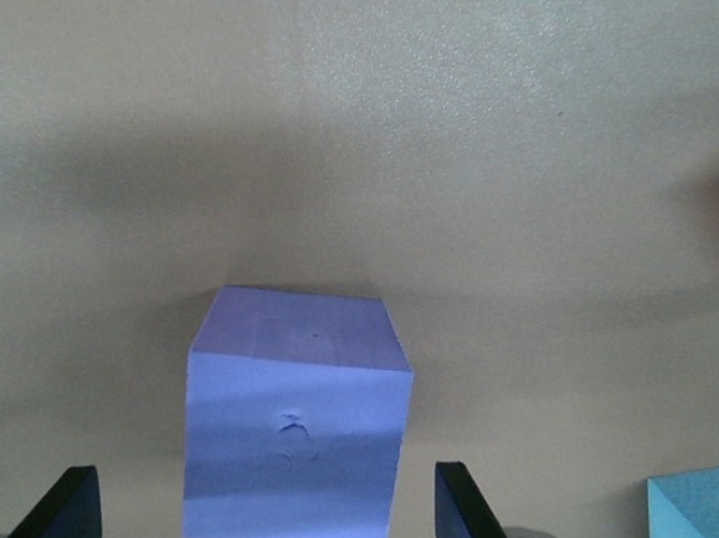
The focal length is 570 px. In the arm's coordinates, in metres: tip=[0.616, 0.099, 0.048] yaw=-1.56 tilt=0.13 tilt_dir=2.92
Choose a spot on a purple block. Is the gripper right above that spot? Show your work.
Purple block: pixel (299, 419)
Spot straight below the gripper: (267, 473)
Offset right in the picture: about 0.009 m
Offset up in the picture: about 0.020 m
Picture right, in the arm's axes = (cos(yaw), sin(yaw)) = (cos(-1.56), sin(-1.56)) = (0.011, -1.000)
Picture up, in the arm's axes = (-sin(yaw), cos(yaw)) = (1.000, 0.011)
Move = offset right * picture right + offset up * picture up = 0.009 * (0.011, -1.000) + 0.020 * (1.000, 0.011) = (0.020, -0.009) m
New position = tip + move = (0.616, 0.099) + (0.020, -0.009) = (0.636, 0.090) m
Length of the move = sqrt(0.020^2 + (-0.009)^2) = 0.022 m
Lined up (within 0.02 m)? 0.022 >= 0.02, so no
